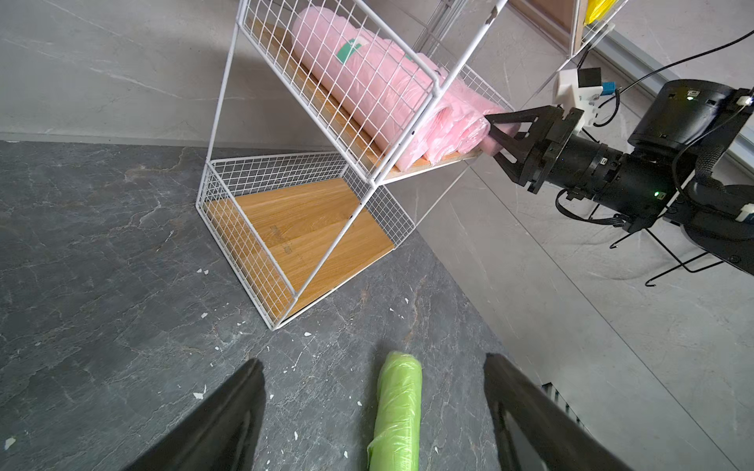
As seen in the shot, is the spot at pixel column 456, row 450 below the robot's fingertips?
yes

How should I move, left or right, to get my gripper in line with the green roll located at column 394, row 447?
right

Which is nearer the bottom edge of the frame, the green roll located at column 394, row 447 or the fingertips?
the green roll located at column 394, row 447

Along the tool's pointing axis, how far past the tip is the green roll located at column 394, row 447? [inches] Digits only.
3.5

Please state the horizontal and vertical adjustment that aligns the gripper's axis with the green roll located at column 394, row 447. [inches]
right: 0.8 / down: 9.4

